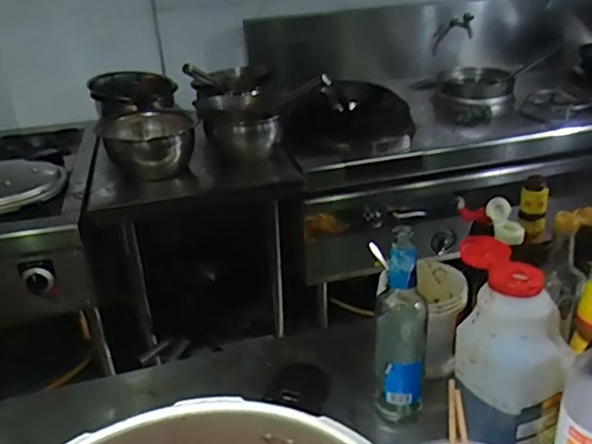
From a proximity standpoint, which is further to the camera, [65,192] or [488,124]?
[488,124]

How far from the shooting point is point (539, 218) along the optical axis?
29.17 inches

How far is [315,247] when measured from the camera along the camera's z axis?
5.691 ft

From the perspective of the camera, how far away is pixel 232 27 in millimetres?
2090

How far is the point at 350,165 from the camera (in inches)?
63.82

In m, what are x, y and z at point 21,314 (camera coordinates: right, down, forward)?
(-0.705, 0.238, 1.439)

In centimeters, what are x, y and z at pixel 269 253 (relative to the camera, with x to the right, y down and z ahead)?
(-8.2, 9.7, 174.1)

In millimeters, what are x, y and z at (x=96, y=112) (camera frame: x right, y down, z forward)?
(-712, -390, 1996)

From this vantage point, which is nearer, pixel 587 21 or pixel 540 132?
pixel 540 132

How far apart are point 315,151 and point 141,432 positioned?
1.442 metres

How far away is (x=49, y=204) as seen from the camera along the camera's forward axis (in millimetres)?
1416

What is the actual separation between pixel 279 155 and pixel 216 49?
0.680 metres

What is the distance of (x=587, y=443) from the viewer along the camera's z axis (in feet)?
1.701

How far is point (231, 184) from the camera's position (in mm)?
1691

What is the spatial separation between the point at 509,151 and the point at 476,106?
0.761 feet

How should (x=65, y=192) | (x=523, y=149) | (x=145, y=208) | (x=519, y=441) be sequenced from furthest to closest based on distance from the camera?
(x=523, y=149), (x=145, y=208), (x=65, y=192), (x=519, y=441)

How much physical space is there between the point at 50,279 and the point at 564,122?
1.641m

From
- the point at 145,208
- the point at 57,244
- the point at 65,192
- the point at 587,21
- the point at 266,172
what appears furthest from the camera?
the point at 587,21

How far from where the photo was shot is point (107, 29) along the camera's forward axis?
6.375 ft

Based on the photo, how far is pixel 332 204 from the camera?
65.78 inches

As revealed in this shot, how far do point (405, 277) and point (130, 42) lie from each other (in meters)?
1.675

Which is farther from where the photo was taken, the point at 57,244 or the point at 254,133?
the point at 254,133

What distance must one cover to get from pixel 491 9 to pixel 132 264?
77.54 inches
